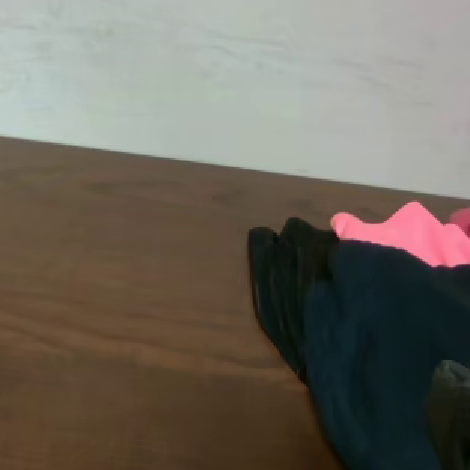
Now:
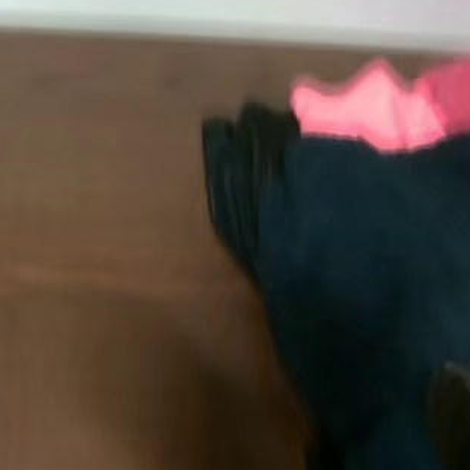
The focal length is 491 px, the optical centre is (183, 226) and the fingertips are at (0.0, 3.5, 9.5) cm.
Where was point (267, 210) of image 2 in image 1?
[312, 303]
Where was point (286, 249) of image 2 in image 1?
[333, 338]
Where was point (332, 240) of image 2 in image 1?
[379, 331]
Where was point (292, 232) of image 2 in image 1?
[338, 324]
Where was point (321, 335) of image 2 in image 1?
[373, 416]
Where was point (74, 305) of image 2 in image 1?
[117, 370]
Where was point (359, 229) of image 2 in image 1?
[406, 325]
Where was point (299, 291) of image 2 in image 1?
[346, 374]
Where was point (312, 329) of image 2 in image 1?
[363, 411]
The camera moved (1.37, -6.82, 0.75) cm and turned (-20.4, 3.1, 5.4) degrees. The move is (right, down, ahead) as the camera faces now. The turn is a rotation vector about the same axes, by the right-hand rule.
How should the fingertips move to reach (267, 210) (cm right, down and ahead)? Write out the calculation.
Match in image 1: (312, 303)
Lens distortion: small
With the camera's turn undone = (312, 303) rotated by (20.4, -3.1, -5.4) degrees = (283, 115)
Parallax in y = 115 - 210 = -95 px
Pixels from centre = 115 - 226 = -111 px
Depth = (focal length * move down - pixels from centre * move ahead) / parallax = (491 * (-6.82) - (-111) * 0.75) / (-95) = (-3348.62 - (-83.25)) / (-95) = -3265.37 / (-95) = 34.4 cm
Right of the camera = (x - centre x) * depth / focal length = (267 - 183) * 34.4 / 491 = 5.9 cm
Down from the camera = (y - centre y) * depth / focal length = (210 - 226) * 34.4 / 491 = -1.1 cm
Offset = (right, down, depth) - fingertips = (5.9, -1.1, 34.4) - (0.0, 3.5, 9.5) = (5.9, -4.6, 24.9) cm
Between the fingers? no
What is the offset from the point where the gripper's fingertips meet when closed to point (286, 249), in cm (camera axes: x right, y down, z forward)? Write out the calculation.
Match in image 1: (333, 338)
Lens distortion: small
With the camera's turn undone = (333, 338) rotated by (20.4, -3.1, -5.4) degrees = (304, 148)
Parallax in y = 148 - 249 = -101 px
Pixels from centre = 148 - 226 = -78 px
Depth = (focal length * move down - pixels from centre * move ahead) / parallax = (491 * (-6.82) - (-78) * 0.75) / (-101) = (-3348.62 - (-58.5)) / (-101) = -3290.12 / (-101) = 32.6 cm
Right of the camera = (x - centre x) * depth / focal length = (286 - 183) * 32.6 / 491 = 6.8 cm
Down from the camera = (y - centre y) * depth / focal length = (249 - 226) * 32.6 / 491 = 1.5 cm
Offset = (right, down, depth) - fingertips = (6.8, 1.5, 32.6) - (0.0, 3.5, 9.5) = (6.8, -2.0, 23.1) cm
Between the fingers? no
